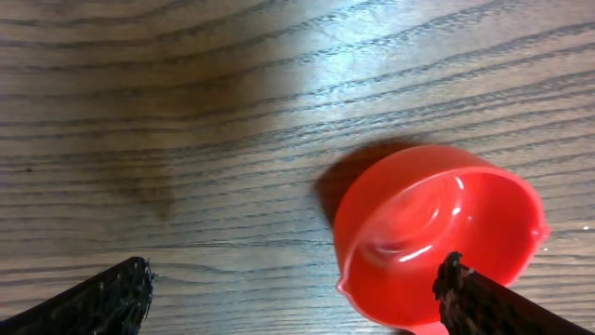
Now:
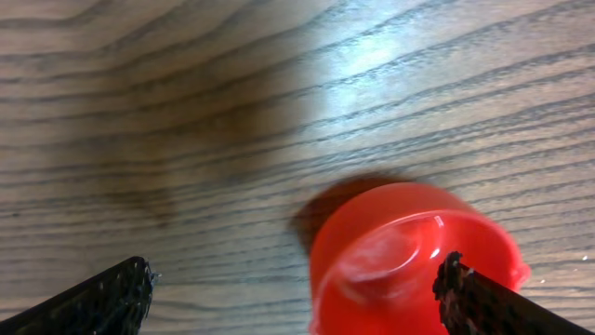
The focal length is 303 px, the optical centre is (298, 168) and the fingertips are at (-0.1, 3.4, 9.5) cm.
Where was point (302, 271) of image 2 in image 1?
[322, 235]
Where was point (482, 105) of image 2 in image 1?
[507, 73]
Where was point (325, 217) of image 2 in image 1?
[348, 181]
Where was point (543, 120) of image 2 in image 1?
[563, 91]
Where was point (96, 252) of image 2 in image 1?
[113, 211]
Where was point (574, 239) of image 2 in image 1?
[578, 209]
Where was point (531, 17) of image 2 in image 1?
out of view
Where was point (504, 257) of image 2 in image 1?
[526, 215]
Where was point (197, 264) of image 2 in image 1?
[216, 226]
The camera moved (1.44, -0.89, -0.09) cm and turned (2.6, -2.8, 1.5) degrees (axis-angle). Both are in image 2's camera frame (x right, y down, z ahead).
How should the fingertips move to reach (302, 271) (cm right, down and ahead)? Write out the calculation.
In image 1: (322, 235)
Lens distortion: small
Corrected for the turn = (322, 235) rotated by (-2.6, 2.8, -1.5) degrees = (339, 249)
Disparity in x = 339 - 302 = 37 px
Pixels from centre = 339 - 298 = 41 px
Depth = (focal length · move right - pixels from centre · move ahead) / disparity = (303 · 1.44 - 41 · (-0.09)) / 37 = (436.32 - (-3.69)) / 37 = 440.01 / 37 = 11.9 cm
Right of the camera = (x - centre x) · depth / focal length = (302 - 298) · 11.9 / 303 = 0.2 cm
Down from the camera = (y - centre y) · depth / focal length = (271 - 168) · 11.9 / 303 = 4.0 cm
Offset = (right, down, depth) - fingertips = (0.2, 4.0, 11.9) - (-0.1, 3.4, 9.5) = (0.3, 0.6, 2.4) cm
Would closing now pinch that exact spot? no
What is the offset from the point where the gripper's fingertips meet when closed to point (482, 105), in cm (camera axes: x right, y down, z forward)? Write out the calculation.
In image 1: (507, 73)
Lens distortion: small
Corrected for the turn = (507, 73) rotated by (-2.6, 2.8, -1.5) degrees = (524, 79)
Disparity in x = 524 - 482 = 42 px
Pixels from centre = 524 - 298 = 226 px
Depth = (focal length · move right - pixels from centre · move ahead) / disparity = (303 · 1.44 - 226 · (-0.09)) / 42 = (436.32 - (-20.34)) / 42 = 456.66 / 42 = 10.9 cm
Right of the camera = (x - centre x) · depth / focal length = (482 - 298) · 10.9 / 303 = 6.6 cm
Down from the camera = (y - centre y) · depth / focal length = (105 - 168) · 10.9 / 303 = -2.3 cm
Offset = (right, down, depth) - fingertips = (6.6, -2.3, 10.9) - (-0.1, 3.4, 9.5) = (6.7, -5.7, 1.4) cm
Would closing now pinch that exact spot? no
